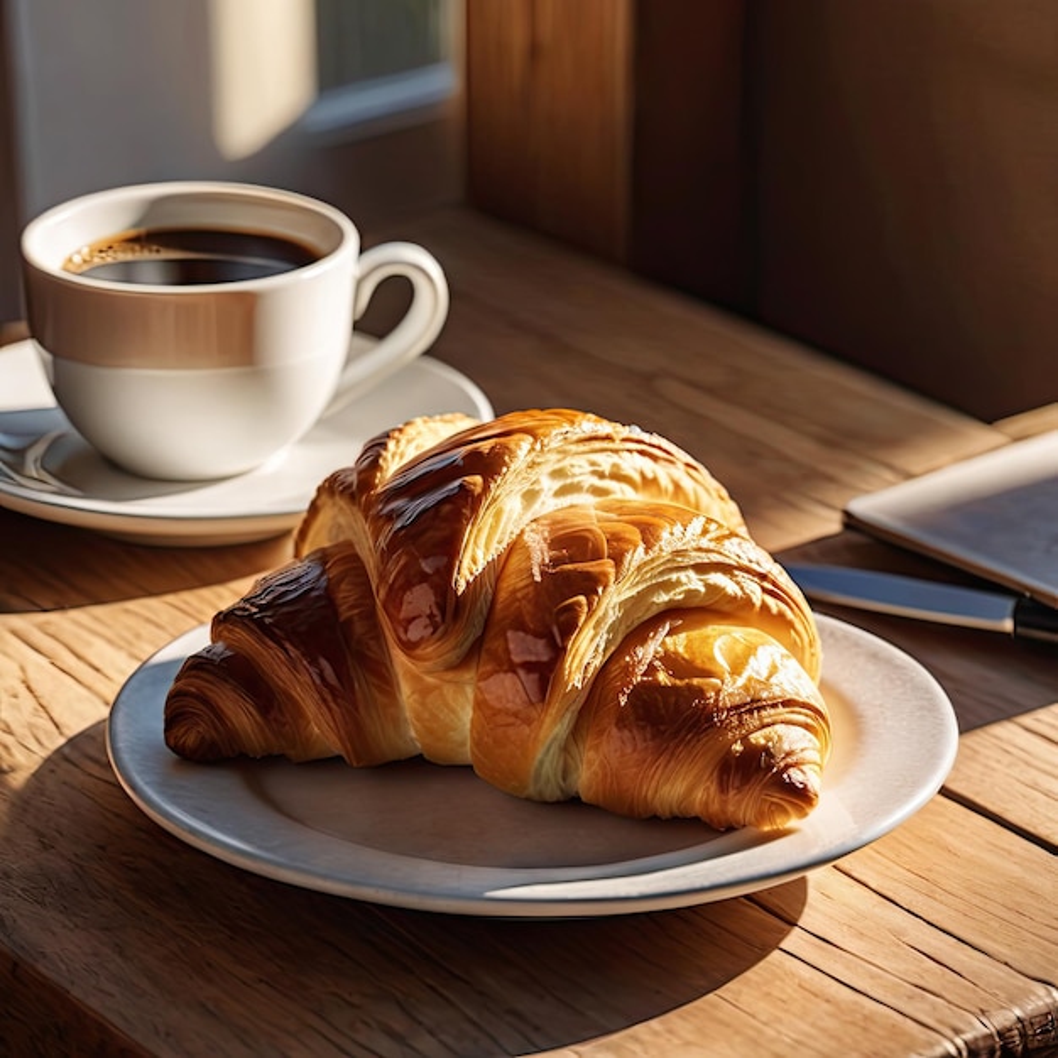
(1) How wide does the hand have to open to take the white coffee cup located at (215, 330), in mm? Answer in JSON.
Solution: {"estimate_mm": 83}
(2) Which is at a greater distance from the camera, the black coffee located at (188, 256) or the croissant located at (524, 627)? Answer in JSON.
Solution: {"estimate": "black coffee"}
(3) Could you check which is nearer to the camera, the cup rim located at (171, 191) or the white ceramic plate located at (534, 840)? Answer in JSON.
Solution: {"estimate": "white ceramic plate"}
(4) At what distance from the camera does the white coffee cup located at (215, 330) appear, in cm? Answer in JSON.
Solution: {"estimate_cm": 80.8}
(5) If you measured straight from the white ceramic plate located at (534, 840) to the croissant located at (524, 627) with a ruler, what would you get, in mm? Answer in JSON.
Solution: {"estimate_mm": 49}
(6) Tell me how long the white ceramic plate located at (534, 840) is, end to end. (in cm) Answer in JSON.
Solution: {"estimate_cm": 17.8}
